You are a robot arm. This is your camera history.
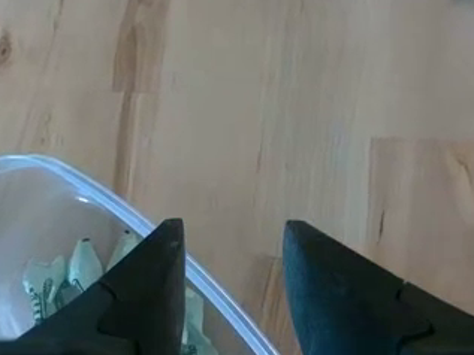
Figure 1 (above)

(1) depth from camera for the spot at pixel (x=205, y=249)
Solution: 0.192 meters or so.
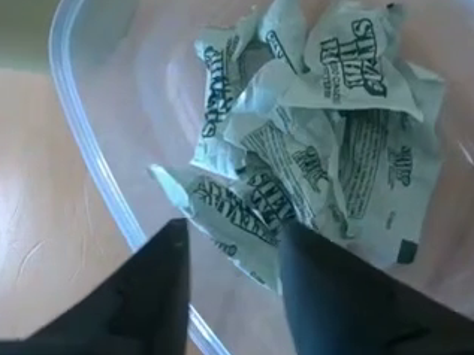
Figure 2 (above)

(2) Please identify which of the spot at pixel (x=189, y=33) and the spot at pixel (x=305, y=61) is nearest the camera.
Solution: Should be the spot at pixel (x=305, y=61).
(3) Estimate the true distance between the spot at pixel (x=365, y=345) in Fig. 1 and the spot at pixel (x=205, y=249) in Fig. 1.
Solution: Around 0.126 meters.
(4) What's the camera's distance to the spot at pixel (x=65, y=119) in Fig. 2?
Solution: Maybe 0.205 meters.
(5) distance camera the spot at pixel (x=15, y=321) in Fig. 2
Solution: Roughly 0.216 meters.
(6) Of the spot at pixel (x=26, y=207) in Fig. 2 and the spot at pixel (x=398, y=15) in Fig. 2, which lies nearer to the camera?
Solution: That's the spot at pixel (x=398, y=15) in Fig. 2.
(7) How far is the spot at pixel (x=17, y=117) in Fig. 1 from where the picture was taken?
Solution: That's 0.218 meters.
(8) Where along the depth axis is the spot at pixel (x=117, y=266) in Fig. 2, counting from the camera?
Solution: Approximately 0.192 meters.
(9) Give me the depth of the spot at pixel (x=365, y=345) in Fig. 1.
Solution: The depth is 0.070 meters.
